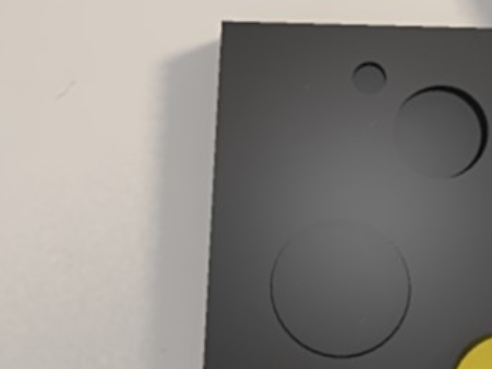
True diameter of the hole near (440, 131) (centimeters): 3.0
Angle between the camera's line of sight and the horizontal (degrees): 82
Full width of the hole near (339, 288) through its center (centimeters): 4.5
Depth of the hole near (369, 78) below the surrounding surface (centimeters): 0.8
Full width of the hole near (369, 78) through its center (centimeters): 1.1
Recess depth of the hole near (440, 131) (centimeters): 1.3
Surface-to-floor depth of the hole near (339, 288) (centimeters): 0.4
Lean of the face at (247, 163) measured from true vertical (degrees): 90
